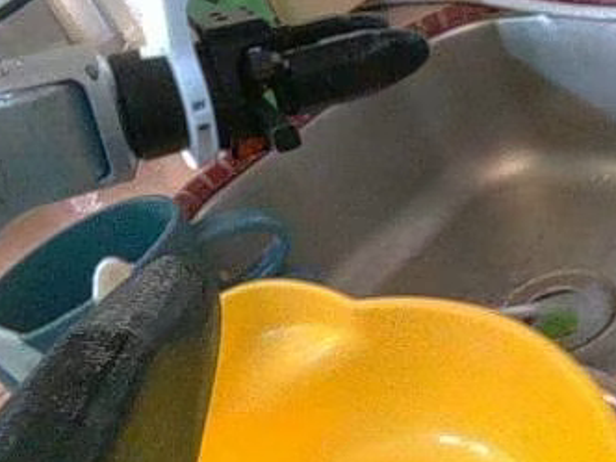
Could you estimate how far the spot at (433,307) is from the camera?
In camera coordinates, the spot at (433,307) has a depth of 18.5 centimeters.
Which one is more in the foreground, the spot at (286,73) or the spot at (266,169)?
Between the spot at (286,73) and the spot at (266,169), the lens is nearest to the spot at (286,73).
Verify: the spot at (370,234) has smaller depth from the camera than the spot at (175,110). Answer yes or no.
no
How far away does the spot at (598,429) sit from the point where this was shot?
The spot at (598,429) has a depth from the camera of 14.9 centimeters.
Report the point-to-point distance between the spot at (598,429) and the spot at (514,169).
The vector from the spot at (598,429) to the spot at (514,169) has a length of 50.9 centimeters.
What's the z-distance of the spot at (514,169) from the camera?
The spot at (514,169) lies at roughly 63.5 centimeters from the camera.
